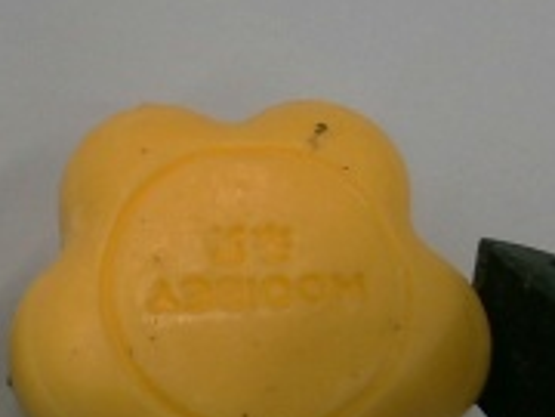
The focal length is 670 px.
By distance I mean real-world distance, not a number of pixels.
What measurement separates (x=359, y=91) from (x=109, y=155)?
0.066 m

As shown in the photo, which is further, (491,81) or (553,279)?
(491,81)

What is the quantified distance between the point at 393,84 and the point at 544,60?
33mm

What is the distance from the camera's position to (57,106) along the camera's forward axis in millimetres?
127

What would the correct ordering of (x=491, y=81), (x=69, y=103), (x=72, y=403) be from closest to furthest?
(x=72, y=403) → (x=69, y=103) → (x=491, y=81)

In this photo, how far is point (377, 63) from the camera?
0.145 m

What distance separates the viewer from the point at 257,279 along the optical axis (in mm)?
86

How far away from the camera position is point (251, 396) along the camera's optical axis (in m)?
0.081

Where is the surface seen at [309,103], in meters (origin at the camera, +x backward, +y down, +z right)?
(-0.103, -0.015, 0.004)

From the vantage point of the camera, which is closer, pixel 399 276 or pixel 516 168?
pixel 399 276

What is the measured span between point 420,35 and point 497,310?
2.93 inches

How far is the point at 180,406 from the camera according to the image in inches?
3.09

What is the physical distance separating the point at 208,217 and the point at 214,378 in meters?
0.021

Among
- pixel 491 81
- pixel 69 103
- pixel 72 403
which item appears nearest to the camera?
pixel 72 403

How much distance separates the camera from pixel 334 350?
0.279 ft

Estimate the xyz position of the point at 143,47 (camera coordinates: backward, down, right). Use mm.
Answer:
(-136, -33, -28)

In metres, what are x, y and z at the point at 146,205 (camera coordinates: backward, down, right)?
(-0.087, 0.000, -0.017)

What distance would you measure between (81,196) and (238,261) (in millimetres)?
23

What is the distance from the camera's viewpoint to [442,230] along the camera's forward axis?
0.134 metres

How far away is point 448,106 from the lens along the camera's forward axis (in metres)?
0.145

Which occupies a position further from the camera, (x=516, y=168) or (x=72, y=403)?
(x=516, y=168)

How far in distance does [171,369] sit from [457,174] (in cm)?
7.9

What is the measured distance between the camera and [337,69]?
143 millimetres
